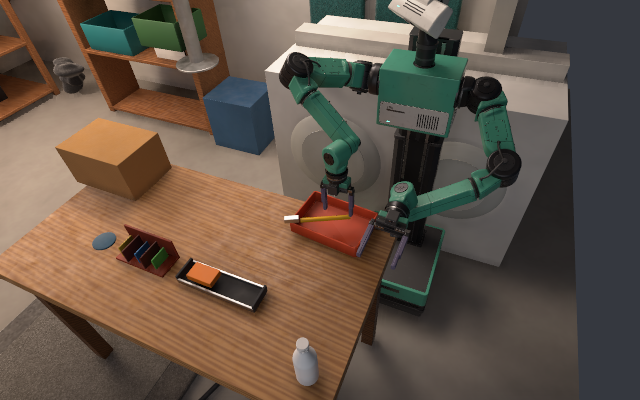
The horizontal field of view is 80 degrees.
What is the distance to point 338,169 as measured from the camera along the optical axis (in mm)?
1138

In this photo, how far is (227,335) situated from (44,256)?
2.466 ft

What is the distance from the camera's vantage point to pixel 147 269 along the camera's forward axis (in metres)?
1.26

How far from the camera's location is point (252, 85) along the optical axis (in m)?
2.88

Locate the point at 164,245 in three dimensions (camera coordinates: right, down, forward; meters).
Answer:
(-0.511, 0.150, 1.268)

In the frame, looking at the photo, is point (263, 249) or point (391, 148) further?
point (391, 148)

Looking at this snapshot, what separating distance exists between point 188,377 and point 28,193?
199.3 centimetres

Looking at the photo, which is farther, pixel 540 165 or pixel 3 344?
pixel 3 344

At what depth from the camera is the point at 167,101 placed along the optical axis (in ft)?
11.45

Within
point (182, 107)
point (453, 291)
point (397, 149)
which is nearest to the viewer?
point (397, 149)

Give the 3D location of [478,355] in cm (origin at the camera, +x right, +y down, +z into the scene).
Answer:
(73.8, 72.4, 179.7)

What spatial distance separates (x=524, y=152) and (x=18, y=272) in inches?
76.87

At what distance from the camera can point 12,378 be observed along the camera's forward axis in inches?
69.94

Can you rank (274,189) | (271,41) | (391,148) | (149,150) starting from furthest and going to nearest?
(271,41) > (274,189) > (391,148) > (149,150)

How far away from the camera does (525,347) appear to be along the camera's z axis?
1814 millimetres

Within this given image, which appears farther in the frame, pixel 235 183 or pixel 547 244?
pixel 547 244

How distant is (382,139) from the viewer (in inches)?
73.73

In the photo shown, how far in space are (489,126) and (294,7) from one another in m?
2.13

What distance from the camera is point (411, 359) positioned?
1.80 m

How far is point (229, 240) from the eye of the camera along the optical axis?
134.4cm

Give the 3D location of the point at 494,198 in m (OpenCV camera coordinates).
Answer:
(0.826, -0.007, 1.827)

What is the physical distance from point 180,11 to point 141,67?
5.982ft

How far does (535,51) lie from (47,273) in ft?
6.96
